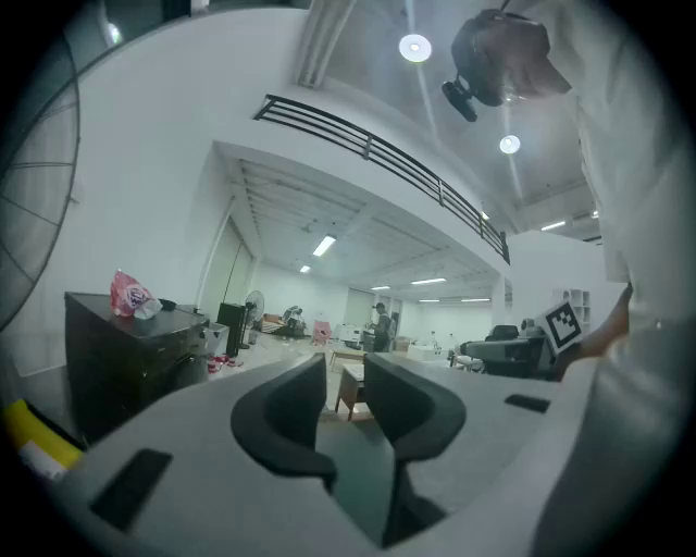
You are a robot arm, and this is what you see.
Estimate the camera's range to the spot at pixel (413, 153).
A) 1.5m
B) 2.9m
C) 5.4m
B) 2.9m
What distance is the spot at pixel (336, 223) from the camera at?
A) 3.0m
B) 1.5m
A) 3.0m
Please tell me the depth of the spot at pixel (287, 260) as seen from the camera.
A) 25.1m
B) 5.9m
C) 15.5m
D) 9.6m
B) 5.9m
From where the camera is, is the spot at pixel (228, 222) the more distant one compared to the spot at pixel (488, 298)?
A) Yes
B) No
B) No
How much deeper does the spot at pixel (349, 214) sit in the image than the spot at pixel (213, 172)?
A) 1.3m
B) 0.7m
A) 1.3m
